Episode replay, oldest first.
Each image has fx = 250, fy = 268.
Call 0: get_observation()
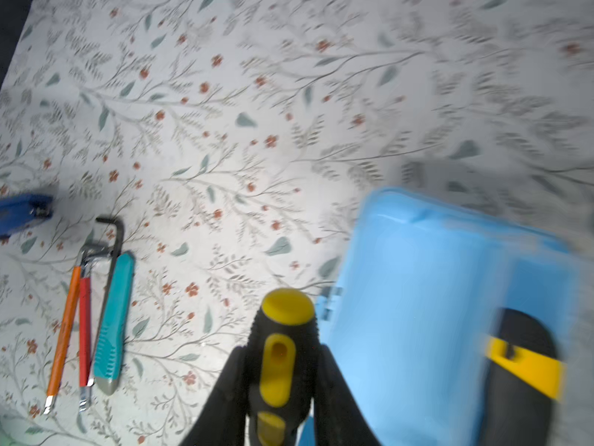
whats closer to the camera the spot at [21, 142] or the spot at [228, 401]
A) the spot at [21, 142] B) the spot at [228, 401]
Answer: B) the spot at [228, 401]
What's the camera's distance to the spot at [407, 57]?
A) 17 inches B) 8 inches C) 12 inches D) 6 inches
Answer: C) 12 inches
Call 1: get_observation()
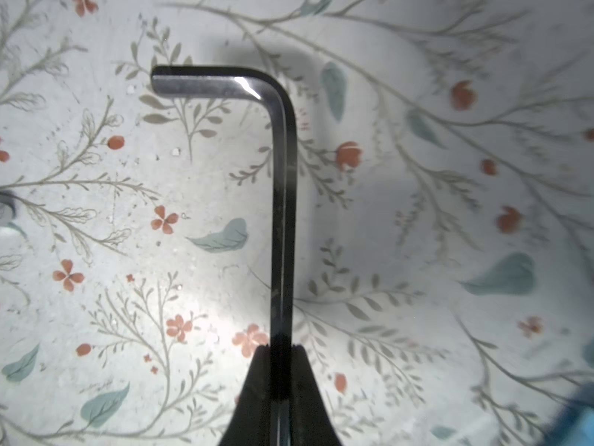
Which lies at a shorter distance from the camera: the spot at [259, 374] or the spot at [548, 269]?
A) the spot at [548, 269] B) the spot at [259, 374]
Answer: B) the spot at [259, 374]
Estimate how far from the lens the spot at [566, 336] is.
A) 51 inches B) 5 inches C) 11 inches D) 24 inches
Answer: B) 5 inches
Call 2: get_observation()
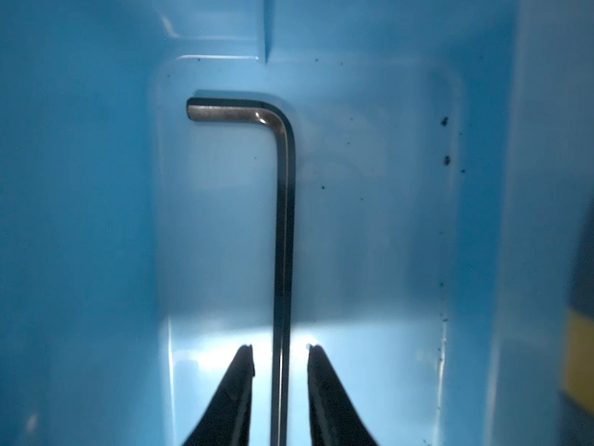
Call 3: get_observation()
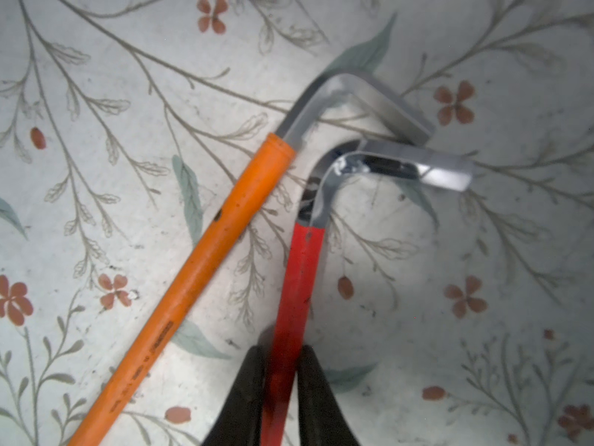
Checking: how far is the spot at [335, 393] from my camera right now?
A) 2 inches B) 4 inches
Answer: B) 4 inches
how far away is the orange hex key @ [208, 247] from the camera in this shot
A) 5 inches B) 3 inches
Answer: B) 3 inches
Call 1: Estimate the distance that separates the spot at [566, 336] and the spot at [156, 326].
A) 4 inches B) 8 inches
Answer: B) 8 inches
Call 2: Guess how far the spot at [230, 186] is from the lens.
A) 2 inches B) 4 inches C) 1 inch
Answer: B) 4 inches
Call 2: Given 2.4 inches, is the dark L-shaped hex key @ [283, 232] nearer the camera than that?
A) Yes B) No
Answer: B) No
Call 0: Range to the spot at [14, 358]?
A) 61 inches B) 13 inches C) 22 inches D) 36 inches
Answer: B) 13 inches
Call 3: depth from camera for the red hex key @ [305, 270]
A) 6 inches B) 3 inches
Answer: B) 3 inches
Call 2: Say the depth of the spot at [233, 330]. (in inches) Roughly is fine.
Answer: 5 inches.
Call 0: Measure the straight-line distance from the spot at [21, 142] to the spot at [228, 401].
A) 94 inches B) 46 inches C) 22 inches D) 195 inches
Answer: C) 22 inches
